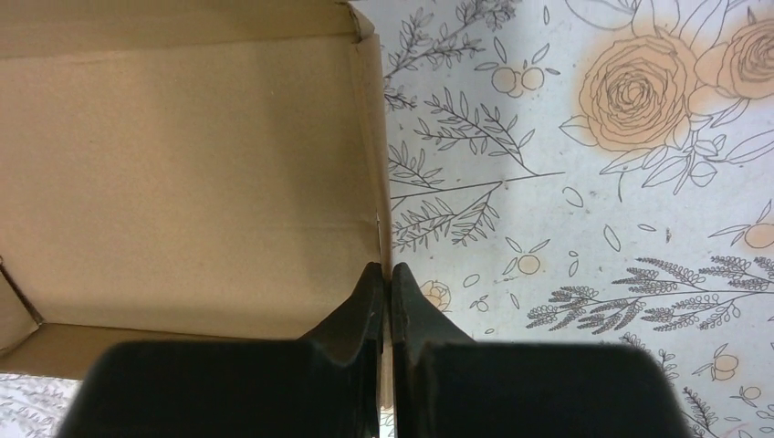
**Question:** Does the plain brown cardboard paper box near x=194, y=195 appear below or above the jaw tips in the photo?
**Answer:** Above.

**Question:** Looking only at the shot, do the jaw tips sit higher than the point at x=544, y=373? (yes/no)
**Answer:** Yes.

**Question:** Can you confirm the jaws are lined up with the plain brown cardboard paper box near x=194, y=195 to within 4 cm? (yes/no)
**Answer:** No.

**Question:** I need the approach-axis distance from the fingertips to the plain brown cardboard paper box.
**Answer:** Roughly 2.9 cm.

